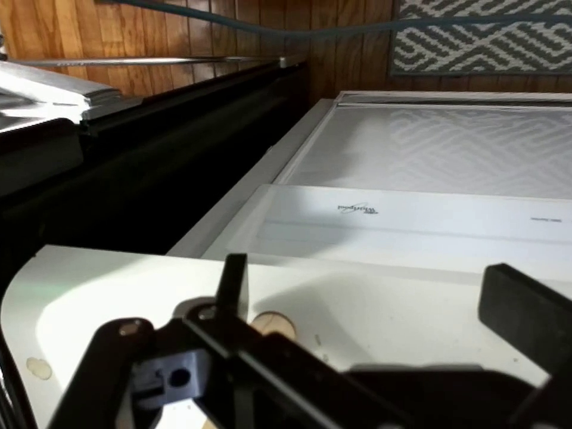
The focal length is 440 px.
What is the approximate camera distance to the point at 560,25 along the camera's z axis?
2.823ft

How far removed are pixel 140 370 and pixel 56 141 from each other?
193mm

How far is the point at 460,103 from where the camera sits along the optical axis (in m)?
0.763

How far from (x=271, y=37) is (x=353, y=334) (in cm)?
96.7

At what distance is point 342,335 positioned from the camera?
0.155 m

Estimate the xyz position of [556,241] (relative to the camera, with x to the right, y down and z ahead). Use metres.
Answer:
(0.164, 0.016, 0.266)

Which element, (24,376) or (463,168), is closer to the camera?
(24,376)

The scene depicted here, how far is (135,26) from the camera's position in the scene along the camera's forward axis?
42.22 inches

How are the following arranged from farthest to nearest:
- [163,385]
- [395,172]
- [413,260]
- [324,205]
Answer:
[395,172], [324,205], [413,260], [163,385]

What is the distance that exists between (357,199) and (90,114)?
0.186 m

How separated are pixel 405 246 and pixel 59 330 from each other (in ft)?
0.633

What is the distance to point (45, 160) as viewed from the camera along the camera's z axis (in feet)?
0.779

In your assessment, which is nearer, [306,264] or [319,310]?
[319,310]

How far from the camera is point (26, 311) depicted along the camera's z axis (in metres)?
0.181

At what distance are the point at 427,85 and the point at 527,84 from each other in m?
0.195

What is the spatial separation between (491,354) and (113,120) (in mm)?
265

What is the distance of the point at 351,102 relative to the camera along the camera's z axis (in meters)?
0.815

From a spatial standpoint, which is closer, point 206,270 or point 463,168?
point 206,270

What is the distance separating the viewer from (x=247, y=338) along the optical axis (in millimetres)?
99

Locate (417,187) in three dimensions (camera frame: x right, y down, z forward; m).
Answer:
(0.117, -0.024, 0.391)

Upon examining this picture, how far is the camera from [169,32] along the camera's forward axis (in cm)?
105.8

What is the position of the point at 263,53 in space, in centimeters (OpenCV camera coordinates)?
(-5.2, -37.6, 102.5)

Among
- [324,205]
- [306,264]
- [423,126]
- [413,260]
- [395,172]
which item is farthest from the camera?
[423,126]
